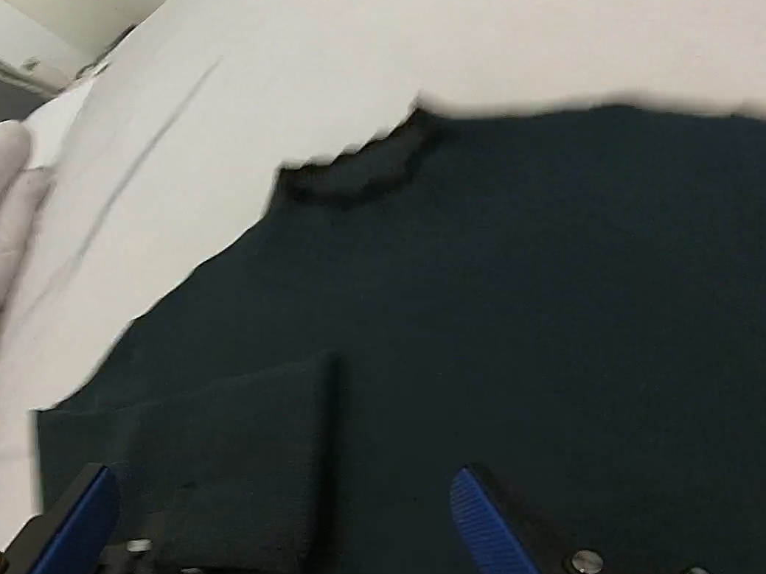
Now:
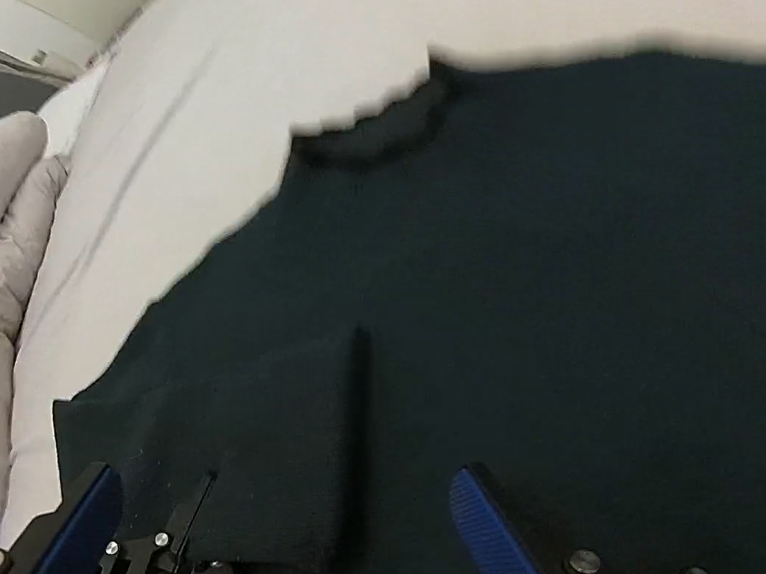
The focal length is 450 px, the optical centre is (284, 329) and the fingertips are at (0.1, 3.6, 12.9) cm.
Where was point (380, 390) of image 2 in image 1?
[355, 407]
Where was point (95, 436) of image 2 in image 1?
[75, 445]
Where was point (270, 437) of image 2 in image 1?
[249, 450]
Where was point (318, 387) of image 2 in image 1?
[296, 403]
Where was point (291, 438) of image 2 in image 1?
[269, 450]
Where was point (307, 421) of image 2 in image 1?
[285, 435]
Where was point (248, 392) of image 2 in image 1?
[228, 408]
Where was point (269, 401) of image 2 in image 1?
[248, 416]
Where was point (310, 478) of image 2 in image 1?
[287, 488]
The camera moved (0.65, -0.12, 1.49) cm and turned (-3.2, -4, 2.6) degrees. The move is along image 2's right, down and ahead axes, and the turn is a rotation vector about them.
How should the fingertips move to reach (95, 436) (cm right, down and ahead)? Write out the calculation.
Match in image 1: (75, 445)
Lens distortion: too large to triangulate
Depth by eye ≈ 32.0 cm
Right of the camera ≈ -14.7 cm
Down from the camera ≈ 8.3 cm
Offset = (right, down, depth) − fingertips = (-14.7, 8.3, 32.0) − (0.1, 3.6, 12.9) = (-14.8, 4.7, 19.1) cm
Between the fingers? no
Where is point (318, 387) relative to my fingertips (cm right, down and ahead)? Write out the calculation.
Match in image 1: (296, 403)
Lens distortion: small
Without the rotation = (296, 403) rotated by (3.2, 4, -2.6) degrees = (330, 376)
Disparity in x = 330 − 318 = 12 px
Pixels from centre = 330 − 284 = 46 px
Depth = (focal length × move right − pixels from centre × move ahead) / disparity = (450 × 0.65 − 46 × 1.49) / 12 = (292.5 − 68.54) / 12 = 223.96 / 12 = 18.7 cm
Right of the camera = (x − centre x) × depth / focal length = (318 − 284) × 18.7 / 450 = 1.4 cm
Down from the camera = (y − centre y) × depth / focal length = (387 − 329) × 18.7 / 450 = 2.4 cm
Offset = (right, down, depth) − fingertips = (1.4, 2.4, 18.7) − (0.1, 3.6, 12.9) = (1.3, -1.2, 5.8) cm
Between the fingers? no
